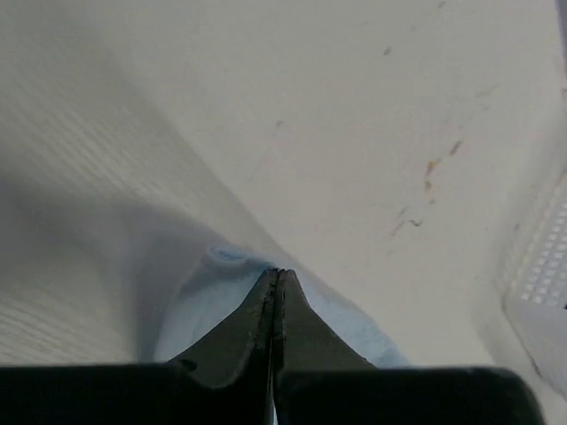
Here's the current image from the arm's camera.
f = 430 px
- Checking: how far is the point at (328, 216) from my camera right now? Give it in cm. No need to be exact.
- 24 cm
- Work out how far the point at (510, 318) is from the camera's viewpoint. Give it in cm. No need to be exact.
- 43 cm
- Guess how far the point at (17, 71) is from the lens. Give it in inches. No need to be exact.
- 5 in
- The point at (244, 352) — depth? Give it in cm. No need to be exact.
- 8 cm
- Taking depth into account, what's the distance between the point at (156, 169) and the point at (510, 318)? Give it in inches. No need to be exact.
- 16 in
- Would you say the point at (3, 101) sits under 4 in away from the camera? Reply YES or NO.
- NO
